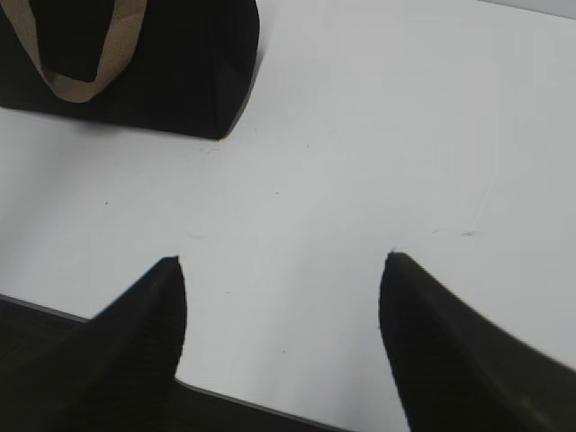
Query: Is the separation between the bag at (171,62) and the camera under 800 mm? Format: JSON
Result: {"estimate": true}
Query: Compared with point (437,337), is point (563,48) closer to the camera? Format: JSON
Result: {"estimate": false}
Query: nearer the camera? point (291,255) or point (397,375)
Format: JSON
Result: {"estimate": "point (397,375)"}
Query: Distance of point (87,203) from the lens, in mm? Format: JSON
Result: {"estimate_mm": 395}
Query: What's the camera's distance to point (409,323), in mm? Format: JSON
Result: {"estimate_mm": 100}
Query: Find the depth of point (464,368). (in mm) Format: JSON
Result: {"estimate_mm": 73}
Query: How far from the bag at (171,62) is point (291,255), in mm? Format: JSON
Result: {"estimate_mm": 194}
